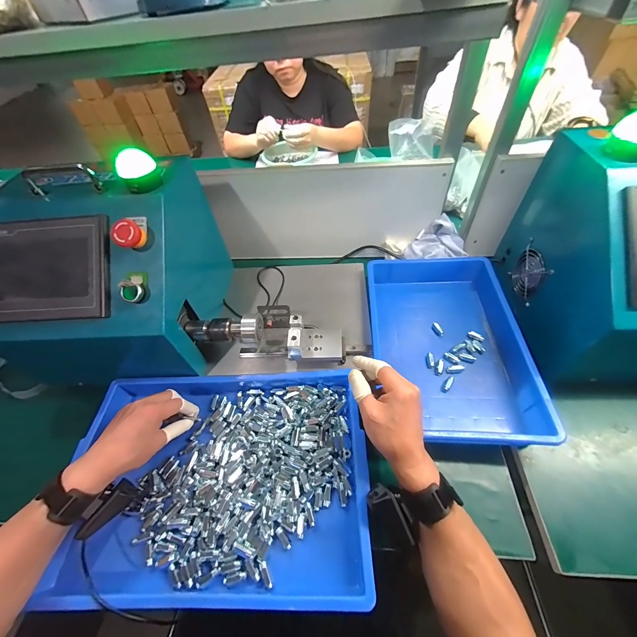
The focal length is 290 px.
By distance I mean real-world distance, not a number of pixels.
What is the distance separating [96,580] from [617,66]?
3.032 metres

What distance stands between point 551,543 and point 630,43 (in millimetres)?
2684

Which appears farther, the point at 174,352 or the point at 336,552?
the point at 174,352

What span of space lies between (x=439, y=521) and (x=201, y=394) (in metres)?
0.414

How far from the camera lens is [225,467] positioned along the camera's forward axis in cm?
42.8

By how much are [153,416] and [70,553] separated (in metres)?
0.215

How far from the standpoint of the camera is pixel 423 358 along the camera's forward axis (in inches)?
21.04

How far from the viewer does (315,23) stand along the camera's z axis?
348mm

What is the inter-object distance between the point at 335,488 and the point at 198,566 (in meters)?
0.197

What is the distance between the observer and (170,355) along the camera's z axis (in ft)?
1.564

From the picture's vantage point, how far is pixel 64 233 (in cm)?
42.2

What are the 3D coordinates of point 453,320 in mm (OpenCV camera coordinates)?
(269, 4, 580)

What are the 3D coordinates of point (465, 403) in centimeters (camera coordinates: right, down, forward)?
(24.5, 14.2, 48.2)

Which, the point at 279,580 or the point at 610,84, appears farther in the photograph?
the point at 610,84

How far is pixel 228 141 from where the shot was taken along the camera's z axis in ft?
3.573

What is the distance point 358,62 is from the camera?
172.6 cm

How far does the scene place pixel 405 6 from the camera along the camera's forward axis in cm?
32.7

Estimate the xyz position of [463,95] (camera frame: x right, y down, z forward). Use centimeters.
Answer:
(23.5, -36.1, 47.1)

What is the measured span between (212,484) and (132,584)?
134 mm

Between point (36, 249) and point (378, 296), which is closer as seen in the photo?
point (36, 249)

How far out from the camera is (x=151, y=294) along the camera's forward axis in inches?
16.43

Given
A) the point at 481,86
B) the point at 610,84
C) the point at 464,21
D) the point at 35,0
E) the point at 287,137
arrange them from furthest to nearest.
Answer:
the point at 610,84
the point at 481,86
the point at 287,137
the point at 35,0
the point at 464,21

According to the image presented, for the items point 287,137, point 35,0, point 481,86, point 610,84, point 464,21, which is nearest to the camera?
point 464,21
